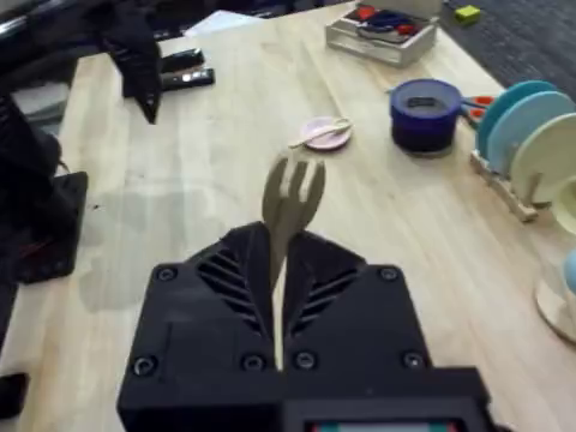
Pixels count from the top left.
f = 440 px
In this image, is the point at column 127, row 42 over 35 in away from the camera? No.
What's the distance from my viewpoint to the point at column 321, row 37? Looks like 0.924 m.
